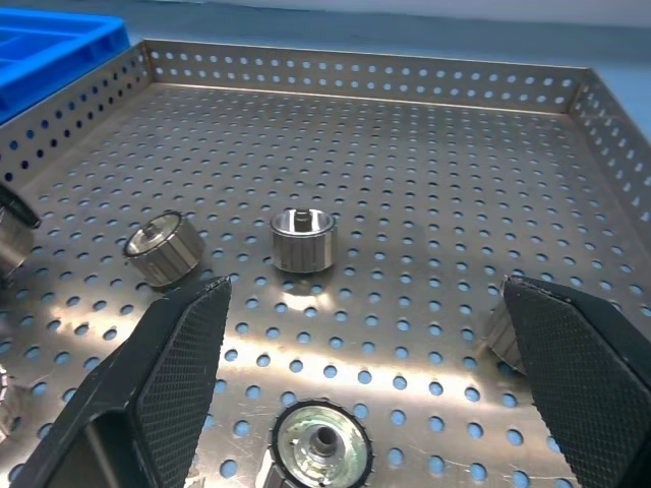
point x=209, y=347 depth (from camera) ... 8.5 cm.
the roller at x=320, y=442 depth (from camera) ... 13.5 cm.
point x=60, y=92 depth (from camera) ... 31.1 cm.
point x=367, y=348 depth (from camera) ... 19.8 cm.
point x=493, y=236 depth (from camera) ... 25.5 cm.
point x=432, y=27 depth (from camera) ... 52.8 cm.
